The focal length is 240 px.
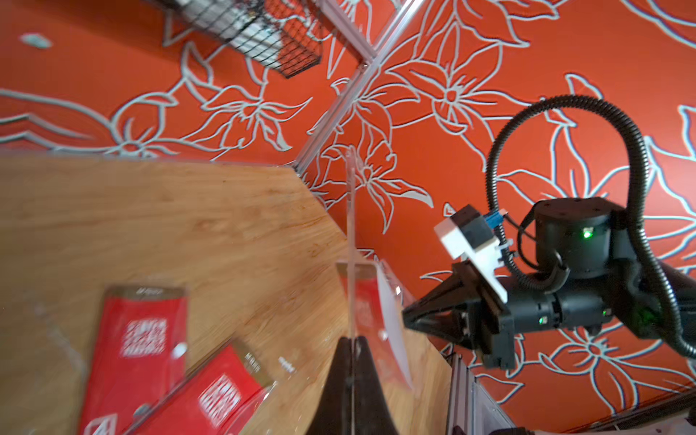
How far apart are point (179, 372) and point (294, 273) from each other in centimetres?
23.9

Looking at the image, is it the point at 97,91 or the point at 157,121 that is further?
the point at 157,121

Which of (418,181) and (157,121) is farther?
(418,181)

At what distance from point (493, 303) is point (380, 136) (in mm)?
563

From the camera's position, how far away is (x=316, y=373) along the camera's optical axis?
0.382m

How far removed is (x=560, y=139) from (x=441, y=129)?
0.255 metres

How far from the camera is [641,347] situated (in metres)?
0.519

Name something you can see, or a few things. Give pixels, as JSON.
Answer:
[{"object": "clear ruler", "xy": [352, 226]}]

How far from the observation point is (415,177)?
69.7 cm

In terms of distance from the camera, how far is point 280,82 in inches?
22.13

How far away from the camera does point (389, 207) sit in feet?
2.429

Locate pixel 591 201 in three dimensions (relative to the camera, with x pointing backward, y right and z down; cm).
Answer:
(-24.5, 24.1, -0.8)

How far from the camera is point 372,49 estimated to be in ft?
2.142

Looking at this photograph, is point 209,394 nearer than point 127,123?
Yes

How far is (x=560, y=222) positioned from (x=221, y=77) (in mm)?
557

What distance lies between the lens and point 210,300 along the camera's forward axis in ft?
1.149

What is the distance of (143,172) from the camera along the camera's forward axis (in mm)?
417

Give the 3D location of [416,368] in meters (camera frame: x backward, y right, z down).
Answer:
(-0.540, 0.143, 0.328)
